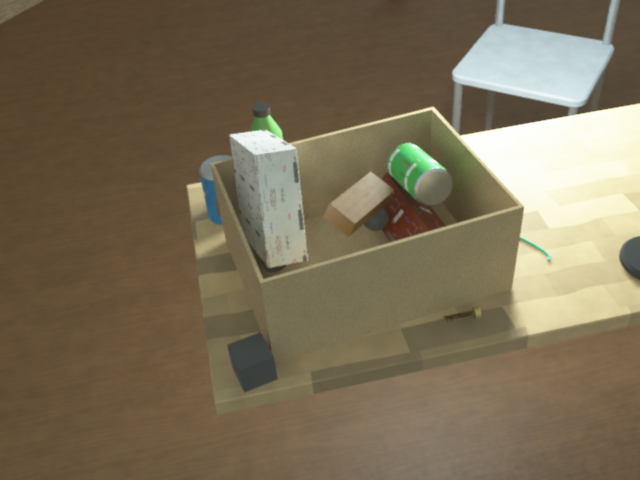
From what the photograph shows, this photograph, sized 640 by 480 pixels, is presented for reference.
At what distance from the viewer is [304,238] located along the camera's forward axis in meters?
1.09

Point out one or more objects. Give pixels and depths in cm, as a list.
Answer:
- block (358, 204): 115.9 cm
- can (419, 174): 115.6 cm

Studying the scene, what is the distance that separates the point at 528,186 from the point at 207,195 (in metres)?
0.59

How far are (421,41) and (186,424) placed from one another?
7.585ft

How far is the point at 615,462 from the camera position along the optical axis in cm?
185.6

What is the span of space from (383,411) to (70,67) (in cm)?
250.4

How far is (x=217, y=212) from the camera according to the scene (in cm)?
132.7

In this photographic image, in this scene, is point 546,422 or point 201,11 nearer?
point 546,422

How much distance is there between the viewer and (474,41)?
3.56 m

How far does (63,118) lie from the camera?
10.733ft

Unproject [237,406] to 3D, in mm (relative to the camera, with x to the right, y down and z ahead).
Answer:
(-120, 241, 1073)

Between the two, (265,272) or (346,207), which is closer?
(346,207)

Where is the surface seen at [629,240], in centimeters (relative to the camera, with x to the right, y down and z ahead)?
(51.3, 0.1, 122.7)

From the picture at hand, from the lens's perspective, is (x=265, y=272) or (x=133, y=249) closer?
(x=265, y=272)

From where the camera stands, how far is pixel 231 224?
1147mm

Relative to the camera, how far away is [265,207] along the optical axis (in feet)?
3.47

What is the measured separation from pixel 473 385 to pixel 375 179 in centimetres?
104.4

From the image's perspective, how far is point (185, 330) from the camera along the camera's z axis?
89.88 inches
